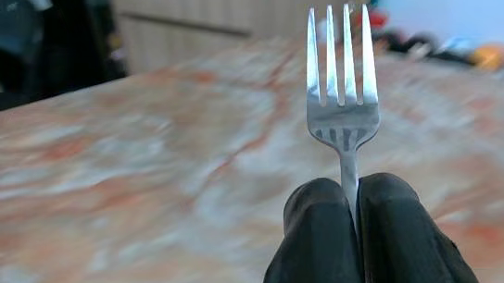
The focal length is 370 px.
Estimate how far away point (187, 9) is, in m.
1.02
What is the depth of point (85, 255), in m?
0.26
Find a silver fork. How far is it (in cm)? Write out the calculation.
Location: (345, 124)
Endpoints: (307, 118), (379, 118)
Span in pixels = 379 - 307 = 72 px
Actual span ~ 2.3 cm
Depth = focal length * actual span / span in pixels = 370 * 2.3 / 72 = 11.8 cm
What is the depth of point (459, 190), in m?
0.35
